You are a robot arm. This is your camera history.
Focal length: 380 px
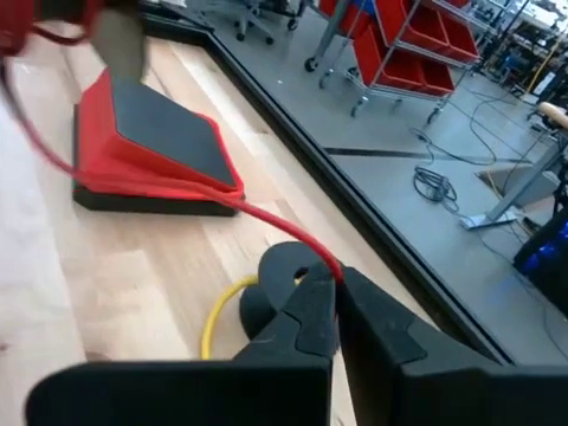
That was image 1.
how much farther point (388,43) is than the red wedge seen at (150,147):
2.41 meters.
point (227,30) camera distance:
3.17 meters.
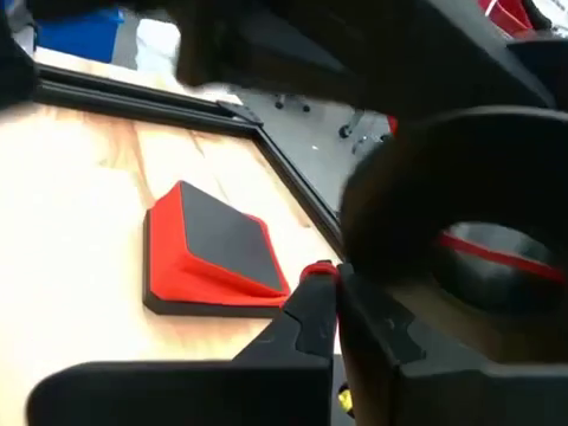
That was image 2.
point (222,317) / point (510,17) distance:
2.96 meters.
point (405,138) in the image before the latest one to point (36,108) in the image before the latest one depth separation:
2.69 meters.
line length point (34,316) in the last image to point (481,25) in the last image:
0.27 meters.
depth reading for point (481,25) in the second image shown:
0.08 meters.
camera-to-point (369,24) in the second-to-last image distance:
2.81 meters.
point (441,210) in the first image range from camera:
2.25 meters.
